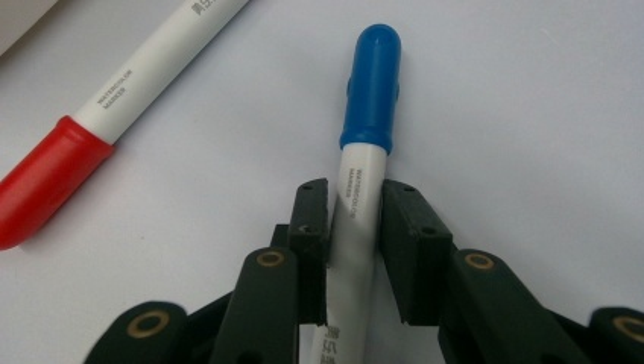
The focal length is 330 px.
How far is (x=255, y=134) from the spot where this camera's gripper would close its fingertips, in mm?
42

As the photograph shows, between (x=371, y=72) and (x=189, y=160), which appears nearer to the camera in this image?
(x=371, y=72)

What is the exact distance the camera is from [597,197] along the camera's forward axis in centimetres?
11.1

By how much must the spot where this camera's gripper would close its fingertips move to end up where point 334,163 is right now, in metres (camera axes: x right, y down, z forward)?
(-0.004, -0.015, 0.003)

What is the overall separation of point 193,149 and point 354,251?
2.68 inches

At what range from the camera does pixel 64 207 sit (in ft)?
0.365

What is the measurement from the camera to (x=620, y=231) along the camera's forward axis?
109 mm

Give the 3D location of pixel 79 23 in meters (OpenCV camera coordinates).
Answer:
(-0.095, -0.063, 0.128)

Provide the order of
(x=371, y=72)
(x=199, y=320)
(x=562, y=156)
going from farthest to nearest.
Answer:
(x=562, y=156) → (x=371, y=72) → (x=199, y=320)

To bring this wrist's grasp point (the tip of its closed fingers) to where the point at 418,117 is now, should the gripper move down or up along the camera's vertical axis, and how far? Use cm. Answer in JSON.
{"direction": "up", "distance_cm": 3.2}

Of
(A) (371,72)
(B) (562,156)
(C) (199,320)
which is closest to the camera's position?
(C) (199,320)

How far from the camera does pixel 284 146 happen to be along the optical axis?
11.6 cm

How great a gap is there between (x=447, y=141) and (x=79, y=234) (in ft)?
0.425

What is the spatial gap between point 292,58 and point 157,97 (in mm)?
52

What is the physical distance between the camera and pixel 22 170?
100mm

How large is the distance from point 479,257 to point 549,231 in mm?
59

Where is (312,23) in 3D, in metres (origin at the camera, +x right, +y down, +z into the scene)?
(-0.004, -0.062, 0.128)

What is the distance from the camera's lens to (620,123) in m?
0.118

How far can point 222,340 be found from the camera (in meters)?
0.050

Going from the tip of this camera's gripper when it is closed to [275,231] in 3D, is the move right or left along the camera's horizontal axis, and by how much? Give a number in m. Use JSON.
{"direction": "left", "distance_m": 0.021}

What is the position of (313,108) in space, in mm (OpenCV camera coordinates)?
(-3, -27, 119)

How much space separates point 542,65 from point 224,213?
129 millimetres

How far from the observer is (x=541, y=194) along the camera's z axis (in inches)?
4.41

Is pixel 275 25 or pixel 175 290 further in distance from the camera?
pixel 275 25

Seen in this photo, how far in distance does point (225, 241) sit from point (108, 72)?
0.262 feet

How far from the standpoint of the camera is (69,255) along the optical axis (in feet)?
0.354

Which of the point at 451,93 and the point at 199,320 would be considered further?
the point at 451,93
